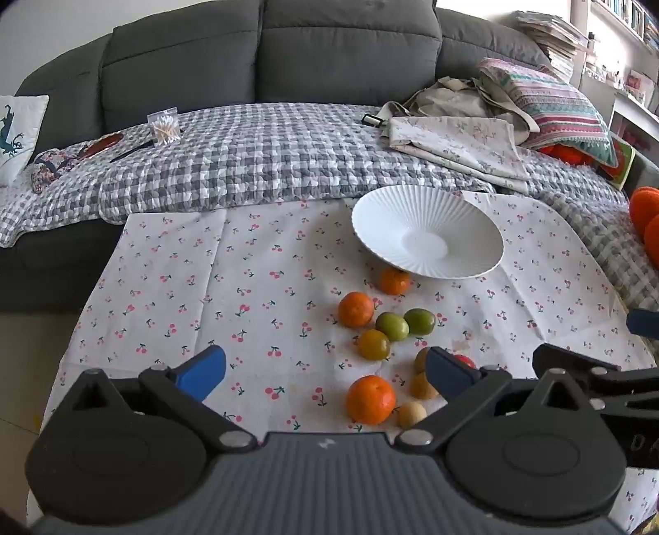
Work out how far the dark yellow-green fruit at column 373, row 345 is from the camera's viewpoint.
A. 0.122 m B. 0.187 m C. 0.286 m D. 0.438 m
C. 0.286 m
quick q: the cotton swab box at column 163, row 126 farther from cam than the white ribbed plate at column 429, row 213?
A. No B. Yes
B. Yes
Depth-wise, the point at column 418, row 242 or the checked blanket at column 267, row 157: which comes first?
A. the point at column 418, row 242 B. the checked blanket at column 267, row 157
A. the point at column 418, row 242
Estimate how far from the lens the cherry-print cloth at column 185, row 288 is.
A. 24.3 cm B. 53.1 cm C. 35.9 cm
C. 35.9 cm
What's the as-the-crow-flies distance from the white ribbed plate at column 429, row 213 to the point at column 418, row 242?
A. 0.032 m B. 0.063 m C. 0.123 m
B. 0.063 m
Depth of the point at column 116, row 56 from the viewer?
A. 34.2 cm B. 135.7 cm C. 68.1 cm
C. 68.1 cm
